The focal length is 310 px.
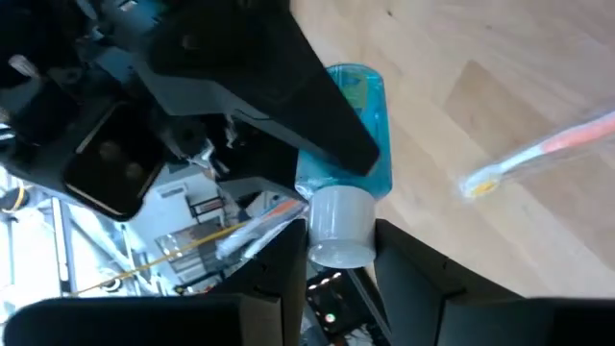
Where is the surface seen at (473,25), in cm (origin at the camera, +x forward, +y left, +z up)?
(21.6, -11.5, 10.6)

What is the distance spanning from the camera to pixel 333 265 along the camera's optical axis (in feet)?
0.333

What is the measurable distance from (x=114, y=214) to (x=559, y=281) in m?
0.283

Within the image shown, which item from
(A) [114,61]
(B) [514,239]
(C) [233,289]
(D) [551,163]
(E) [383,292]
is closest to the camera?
(C) [233,289]

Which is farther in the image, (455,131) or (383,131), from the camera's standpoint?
(455,131)

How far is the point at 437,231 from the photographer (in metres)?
0.314

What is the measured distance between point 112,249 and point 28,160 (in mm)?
4224

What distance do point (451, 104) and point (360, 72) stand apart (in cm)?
16.4

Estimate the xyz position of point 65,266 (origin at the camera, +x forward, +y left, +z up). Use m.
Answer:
(3.318, 2.630, -0.978)

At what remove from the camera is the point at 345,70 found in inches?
4.79

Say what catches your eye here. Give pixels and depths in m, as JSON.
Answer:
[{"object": "small blue tube", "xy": [379, 123], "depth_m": 0.114}]

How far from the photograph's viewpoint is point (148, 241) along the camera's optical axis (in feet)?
11.916

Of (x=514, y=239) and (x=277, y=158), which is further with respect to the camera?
(x=514, y=239)

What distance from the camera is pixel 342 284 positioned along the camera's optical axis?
98.61 inches

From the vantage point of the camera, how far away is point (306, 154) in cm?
11.0

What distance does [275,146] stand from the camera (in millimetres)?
167

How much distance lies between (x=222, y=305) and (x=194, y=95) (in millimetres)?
87

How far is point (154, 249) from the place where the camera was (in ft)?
11.986
